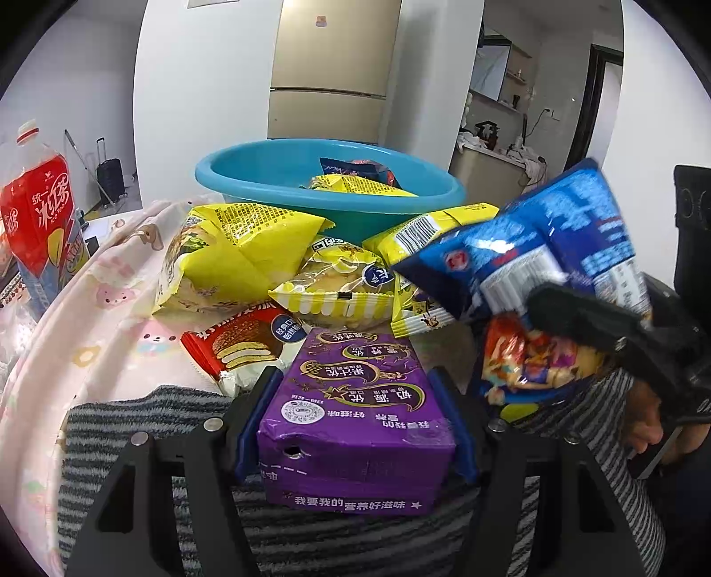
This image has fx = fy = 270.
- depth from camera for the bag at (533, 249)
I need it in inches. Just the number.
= 3.5
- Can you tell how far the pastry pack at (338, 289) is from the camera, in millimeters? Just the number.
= 187
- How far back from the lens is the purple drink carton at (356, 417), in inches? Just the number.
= 3.3
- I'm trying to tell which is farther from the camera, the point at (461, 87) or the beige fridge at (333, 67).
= point at (461, 87)
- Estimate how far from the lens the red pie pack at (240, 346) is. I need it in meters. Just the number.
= 0.163
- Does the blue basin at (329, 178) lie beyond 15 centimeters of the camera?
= Yes
